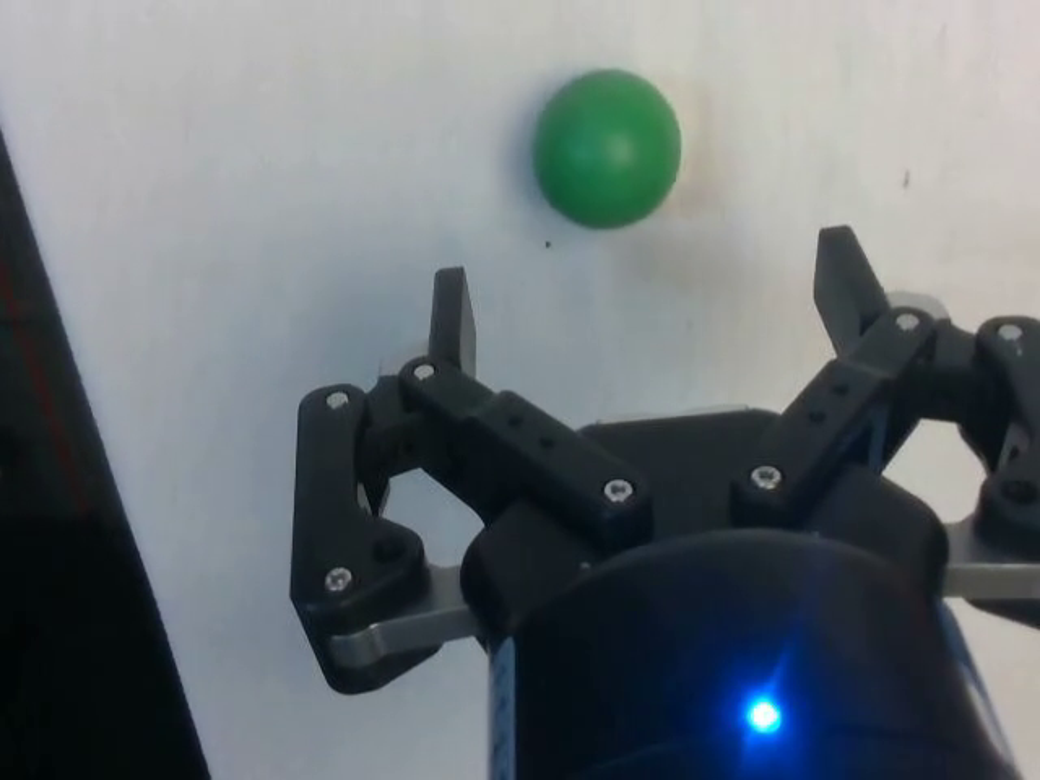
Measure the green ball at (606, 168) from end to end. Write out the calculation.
Actual size ≈ 4.3 cm
Opposite edges: (606, 70), (606, 226)
Size in pixels = 226 - 70 = 156 px
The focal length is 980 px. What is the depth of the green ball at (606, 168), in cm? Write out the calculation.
Distance from the camera = focal length * actual size / size in pixels = 980 * 4.3 / 156 = 27.0 cm
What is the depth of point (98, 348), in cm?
36.9
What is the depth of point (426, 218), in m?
0.33
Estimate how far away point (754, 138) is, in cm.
30.5
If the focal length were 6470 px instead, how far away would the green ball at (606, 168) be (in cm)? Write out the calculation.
Distance from the camera = focal length * actual size / size in pixels = 6470 * 4.3 / 156 = 178.3 cm
